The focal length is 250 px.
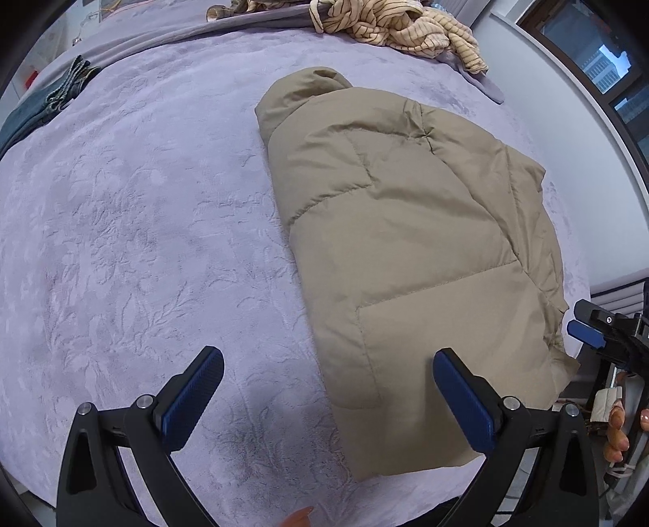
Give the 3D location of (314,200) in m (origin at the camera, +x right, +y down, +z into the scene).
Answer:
(-0.009, -0.055, 0.174)

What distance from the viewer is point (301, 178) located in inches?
7.11

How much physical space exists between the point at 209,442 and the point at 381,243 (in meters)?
0.227

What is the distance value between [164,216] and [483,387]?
0.301 m

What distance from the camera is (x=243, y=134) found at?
259 mm

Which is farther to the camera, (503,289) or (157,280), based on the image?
(157,280)

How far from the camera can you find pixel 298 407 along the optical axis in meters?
0.209

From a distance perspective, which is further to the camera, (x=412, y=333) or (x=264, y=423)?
(x=264, y=423)

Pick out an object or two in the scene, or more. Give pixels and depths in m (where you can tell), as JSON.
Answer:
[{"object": "striped cream garment", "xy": [398, 28]}, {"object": "tan puffer jacket", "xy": [405, 243], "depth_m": 0.151}, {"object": "lavender bedspread", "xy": [142, 223], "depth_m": 0.218}]

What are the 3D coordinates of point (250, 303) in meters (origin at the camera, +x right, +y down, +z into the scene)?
(-0.067, 0.023, 0.212)

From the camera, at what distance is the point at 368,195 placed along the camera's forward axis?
0.526ft

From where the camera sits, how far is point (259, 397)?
20.7 centimetres

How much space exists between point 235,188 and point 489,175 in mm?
248

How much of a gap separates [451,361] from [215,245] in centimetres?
21.6

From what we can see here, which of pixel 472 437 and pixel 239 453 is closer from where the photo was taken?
pixel 472 437

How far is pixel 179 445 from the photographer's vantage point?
0.059 meters

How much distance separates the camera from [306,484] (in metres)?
0.180

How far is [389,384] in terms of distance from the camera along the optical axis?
131 millimetres
